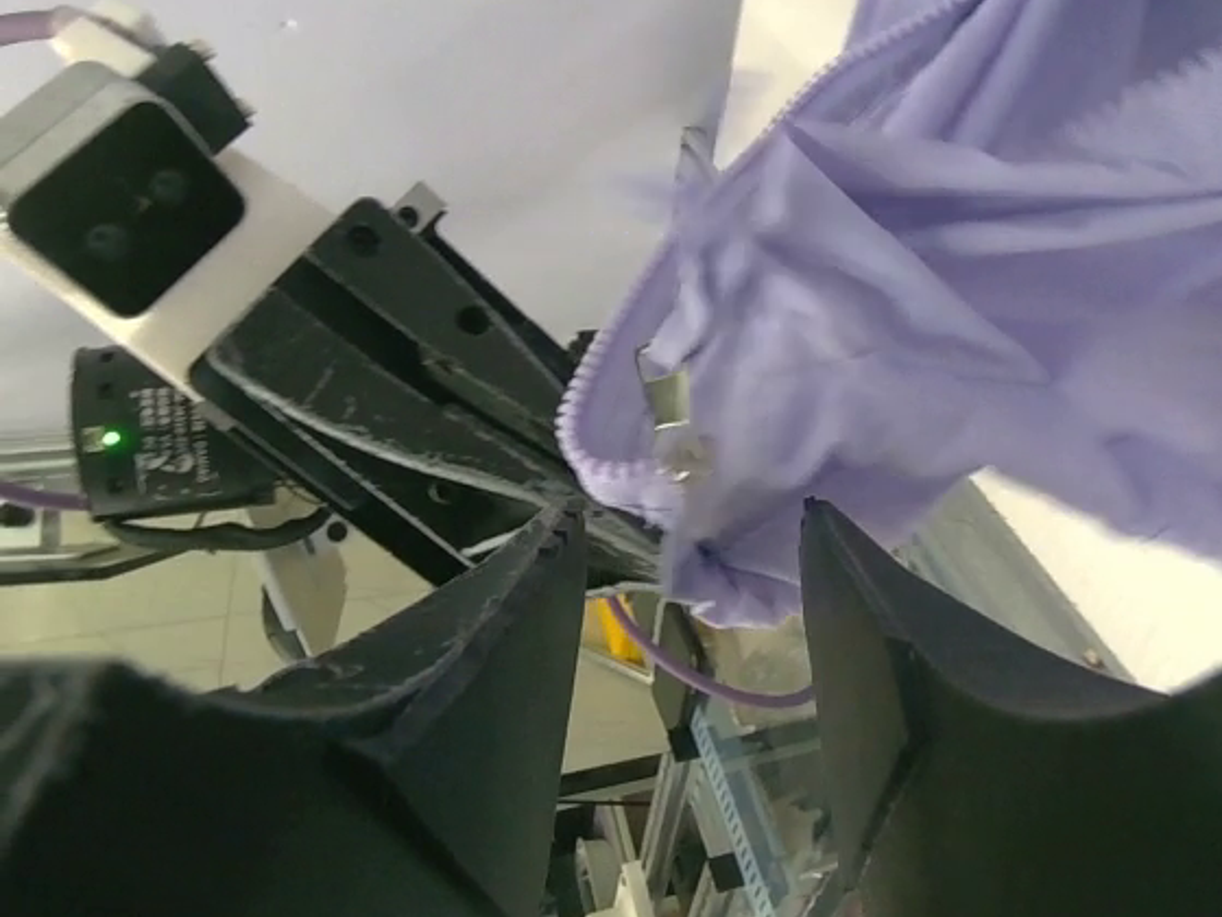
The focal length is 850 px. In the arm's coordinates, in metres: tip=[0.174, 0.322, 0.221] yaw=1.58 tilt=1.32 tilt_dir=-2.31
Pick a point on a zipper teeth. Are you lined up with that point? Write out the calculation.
Zipper teeth: pixel (590, 466)
Spot straight below the gripper: right of the picture
Error right in the picture ≈ -0.017 m
Error up in the picture ≈ 0.006 m
Picture right, in the arm's axes = (cos(yaw), sin(yaw)) = (cos(1.58), sin(1.58)) = (-0.009, 1.000)
Picture up, in the arm's axes = (-sin(yaw), cos(yaw)) = (-1.000, -0.009)
Move = error right * picture right + error up * picture up = -0.017 * (-0.009, 1.000) + 0.006 * (-1.000, -0.009) = (-0.006, -0.017) m
New position = tip + move = (0.174, 0.322) + (-0.006, -0.017) = (0.168, 0.305) m
Distance to move = sqrt((-0.006)^2 + (-0.017)^2) = 0.018 m
Lined up (within 0.02 m)? 0.018 < 0.02, so yes
